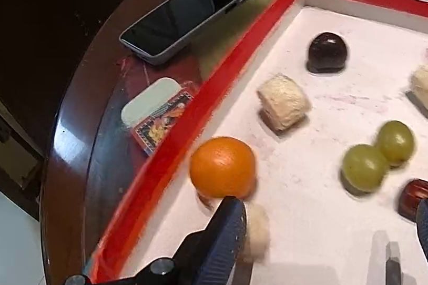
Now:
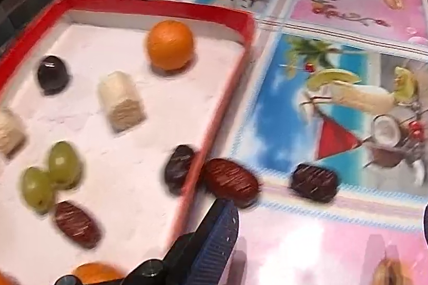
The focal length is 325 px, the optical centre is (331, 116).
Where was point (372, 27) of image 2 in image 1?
out of view
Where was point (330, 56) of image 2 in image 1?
out of view
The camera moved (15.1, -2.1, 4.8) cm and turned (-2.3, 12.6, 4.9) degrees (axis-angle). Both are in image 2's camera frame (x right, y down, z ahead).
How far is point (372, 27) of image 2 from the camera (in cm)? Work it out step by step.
Same point in image 1: out of view, so can't triangulate
Depth by eye ≈ 28.1 cm
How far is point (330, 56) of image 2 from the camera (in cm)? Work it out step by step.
Same point in image 1: out of view, so can't triangulate
Depth by eye ≈ 24.7 cm
